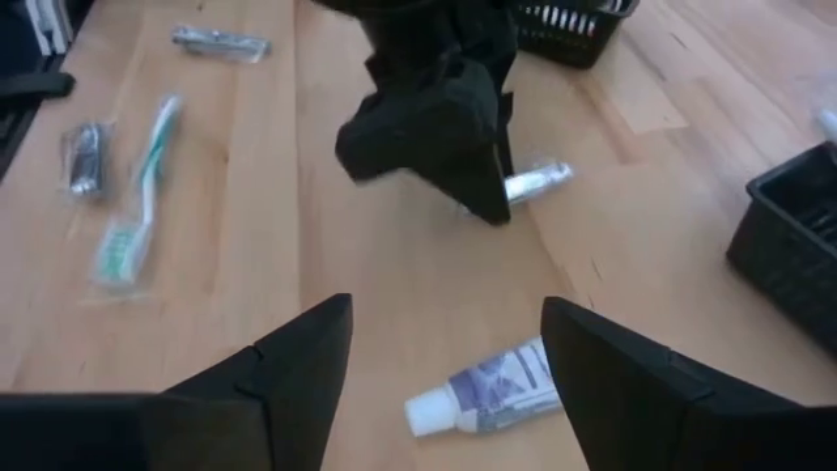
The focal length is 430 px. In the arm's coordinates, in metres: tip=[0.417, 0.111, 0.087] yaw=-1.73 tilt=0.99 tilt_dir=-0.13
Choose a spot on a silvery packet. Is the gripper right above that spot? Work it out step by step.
Silvery packet: pixel (536, 182)
Going straight down, the gripper lands at: (448, 397)
Error right in the picture: about 0.058 m
Error up in the picture: about 0.128 m
Picture right, in the arm's axes = (cos(yaw), sin(yaw)) = (cos(-1.73), sin(-1.73)) = (-0.159, -0.987)
Picture up, in the arm's axes = (-sin(yaw), cos(yaw)) = (0.987, -0.159)
Move = error right * picture right + error up * picture up = 0.058 * (-0.159, -0.987) + 0.128 * (0.987, -0.159) = (0.117, -0.078) m
Target = tip + move = (0.417, 0.111) + (0.117, -0.078) = (0.534, 0.033) m
Distance to move = sqrt(0.117^2 + (-0.078)^2) = 0.141 m
Lined up (within 0.02 m)? 0.141 >= 0.02, so no
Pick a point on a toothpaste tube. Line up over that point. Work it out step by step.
Toothpaste tube: pixel (487, 390)
Going straight down, the gripper lands at: (448, 397)
Error right in the picture: about 0.016 m
Error up in the picture: about 0.004 m
Picture right, in the arm's axes = (cos(yaw), sin(yaw)) = (cos(-1.73), sin(-1.73)) = (-0.159, -0.987)
Picture up, in the arm's axes = (-sin(yaw), cos(yaw)) = (0.987, -0.159)
Move = error right * picture right + error up * picture up = 0.016 * (-0.159, -0.987) + 0.004 * (0.987, -0.159) = (0.001, -0.016) m
Target = tip + move = (0.417, 0.111) + (0.001, -0.016) = (0.418, 0.095) m
Distance to move = sqrt(0.001^2 + (-0.016)^2) = 0.016 m
Lined up to begin with (within 0.02 m)? 0.016 < 0.02, so yes
